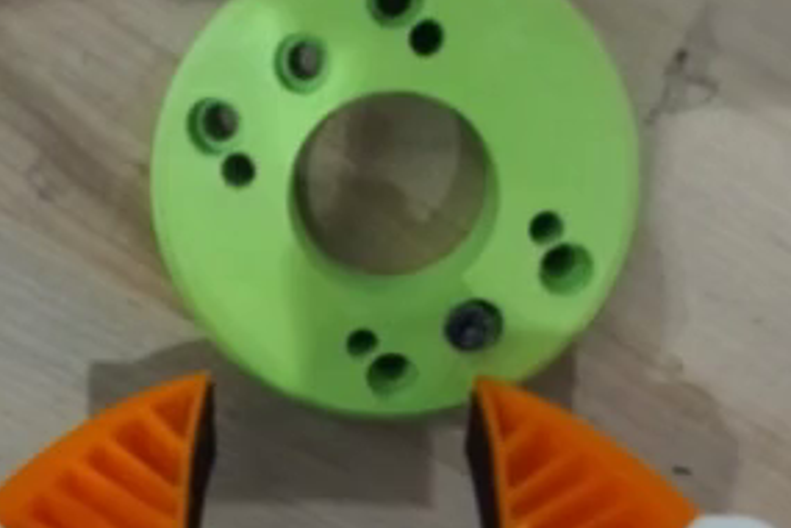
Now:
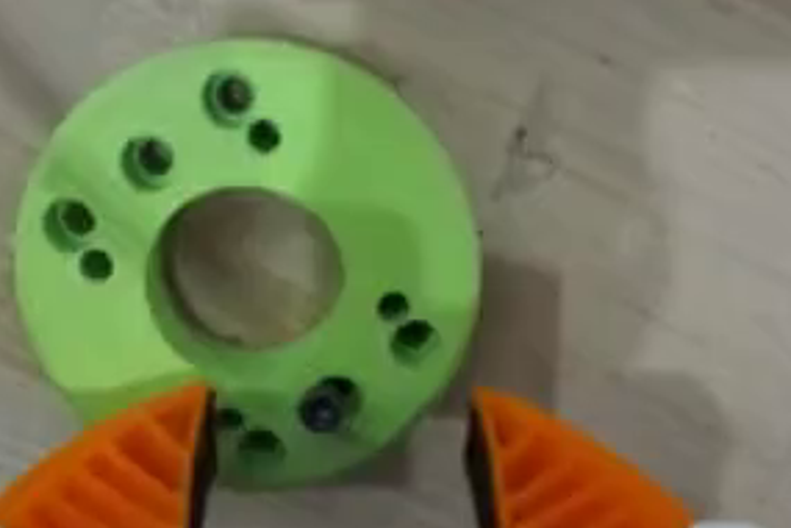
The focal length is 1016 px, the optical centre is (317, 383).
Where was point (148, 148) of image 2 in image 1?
[302, 47]
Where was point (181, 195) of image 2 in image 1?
[334, 99]
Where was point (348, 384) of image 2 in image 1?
[492, 308]
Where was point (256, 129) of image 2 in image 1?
[419, 30]
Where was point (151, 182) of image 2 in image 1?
[303, 83]
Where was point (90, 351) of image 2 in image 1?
[221, 264]
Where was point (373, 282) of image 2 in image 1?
[527, 200]
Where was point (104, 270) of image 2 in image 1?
[246, 177]
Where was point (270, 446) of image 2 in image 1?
[400, 372]
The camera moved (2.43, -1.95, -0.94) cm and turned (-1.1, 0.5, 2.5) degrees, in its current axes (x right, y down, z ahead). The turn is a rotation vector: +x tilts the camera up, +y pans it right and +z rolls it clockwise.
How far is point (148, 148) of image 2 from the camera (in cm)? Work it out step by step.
Match in image 1: (302, 47)
Lens distortion: small
With the camera's turn undone = (302, 47) rotated by (1.1, -0.5, -2.5) degrees = (278, 26)
Parallax in x = 278 - 148 = 130 px
Pixels from centre = 278 - 317 = -39 px
Depth = (focal length * move right - pixels from centre * move ahead) / parallax = (1016 * 2.43 - (-39) * (-0.94)) / 130 = (2468.88 - 36.66) / 130 = 2432.22 / 130 = 18.7 cm
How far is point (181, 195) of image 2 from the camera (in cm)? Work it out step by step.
Match in image 1: (334, 99)
Lens distortion: small
With the camera's turn undone = (334, 99) rotated by (1.1, -0.5, -2.5) degrees = (312, 78)
Parallax in x = 312 - 181 = 131 px
Pixels from centre = 312 - 317 = -5 px
Depth = (focal length * move right - pixels from centre * move ahead) / parallax = (1016 * 2.43 - (-5) * (-0.94)) / 131 = (2468.88 - 4.7) / 131 = 2464.18 / 131 = 18.8 cm
